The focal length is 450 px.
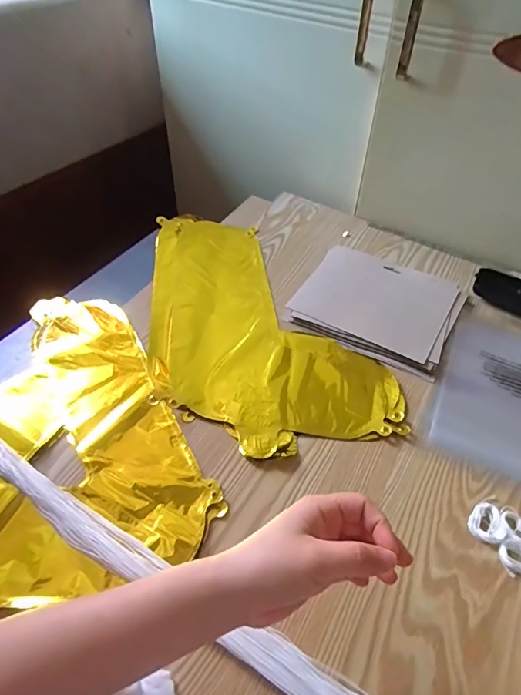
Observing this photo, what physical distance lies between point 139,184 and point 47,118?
0.907 feet

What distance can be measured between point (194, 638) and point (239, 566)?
0.060 m

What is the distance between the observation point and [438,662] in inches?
13.74

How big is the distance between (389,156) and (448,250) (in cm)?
17.9

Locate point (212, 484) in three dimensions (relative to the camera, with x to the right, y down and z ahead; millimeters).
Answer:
(-48, 136, 441)

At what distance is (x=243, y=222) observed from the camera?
0.779m

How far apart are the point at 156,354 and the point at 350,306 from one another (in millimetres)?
273

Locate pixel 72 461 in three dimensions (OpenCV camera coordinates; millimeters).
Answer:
(-192, 116, 454)

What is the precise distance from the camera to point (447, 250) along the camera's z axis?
2.395 ft

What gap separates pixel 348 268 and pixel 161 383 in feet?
1.088

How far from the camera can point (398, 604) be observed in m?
0.375

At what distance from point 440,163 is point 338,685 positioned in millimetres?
666

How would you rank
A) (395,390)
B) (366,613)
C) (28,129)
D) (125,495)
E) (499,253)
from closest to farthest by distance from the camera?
(366,613) → (125,495) → (395,390) → (499,253) → (28,129)

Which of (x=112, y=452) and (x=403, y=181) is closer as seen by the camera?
(x=112, y=452)

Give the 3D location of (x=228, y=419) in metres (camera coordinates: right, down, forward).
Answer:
(-0.035, 0.080, 0.492)

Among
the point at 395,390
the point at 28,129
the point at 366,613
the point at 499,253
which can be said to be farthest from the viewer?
the point at 28,129

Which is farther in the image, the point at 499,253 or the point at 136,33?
the point at 136,33

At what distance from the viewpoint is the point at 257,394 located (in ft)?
1.680

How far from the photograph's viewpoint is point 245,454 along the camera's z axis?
0.463 m

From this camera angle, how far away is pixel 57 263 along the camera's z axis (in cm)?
103.8

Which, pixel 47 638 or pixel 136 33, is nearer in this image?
pixel 47 638

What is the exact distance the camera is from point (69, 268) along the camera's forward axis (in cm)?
107.2

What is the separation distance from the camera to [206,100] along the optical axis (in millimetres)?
946
